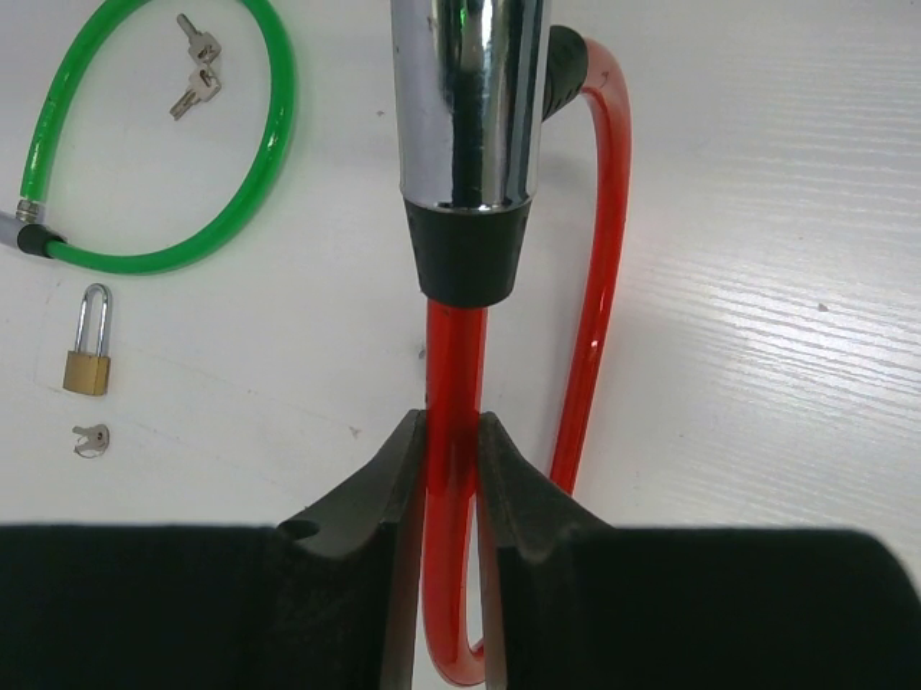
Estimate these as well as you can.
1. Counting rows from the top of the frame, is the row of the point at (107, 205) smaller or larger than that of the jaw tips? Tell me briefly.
The row number is smaller for the point at (107, 205).
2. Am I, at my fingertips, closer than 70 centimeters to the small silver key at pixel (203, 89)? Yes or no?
yes
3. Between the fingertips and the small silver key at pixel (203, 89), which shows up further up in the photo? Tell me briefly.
The small silver key at pixel (203, 89) is further up in the photo.
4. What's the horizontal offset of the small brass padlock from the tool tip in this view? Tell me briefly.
Probably 24.3 centimeters to the left.
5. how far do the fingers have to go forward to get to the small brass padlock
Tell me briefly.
I'd say 14.3 centimeters.
